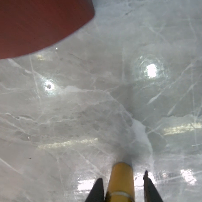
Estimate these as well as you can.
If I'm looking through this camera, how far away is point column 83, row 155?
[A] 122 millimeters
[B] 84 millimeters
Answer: [A]
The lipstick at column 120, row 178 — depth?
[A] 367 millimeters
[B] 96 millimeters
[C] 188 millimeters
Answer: [B]
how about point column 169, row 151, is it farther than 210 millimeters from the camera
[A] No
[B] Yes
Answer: [A]
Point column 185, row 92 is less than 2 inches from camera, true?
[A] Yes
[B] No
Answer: [B]
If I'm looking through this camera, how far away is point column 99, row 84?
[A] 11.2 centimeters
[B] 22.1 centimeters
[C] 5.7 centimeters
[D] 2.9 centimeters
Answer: [A]
